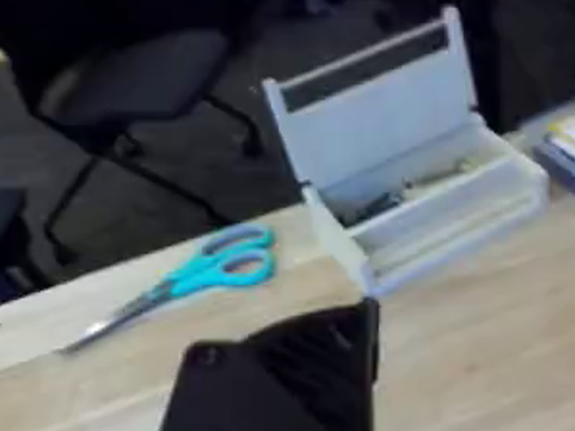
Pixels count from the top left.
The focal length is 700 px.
estimated depth of the point at <485, 403>	0.463 metres.
the point at <374, 202> z-depth	0.651 metres.
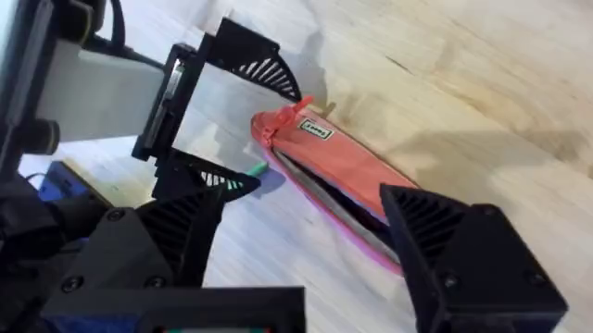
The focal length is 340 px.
estimated depth of the bag seen at <343, 171>	0.306 metres.
the point at <509, 245> z-depth	0.119 metres.
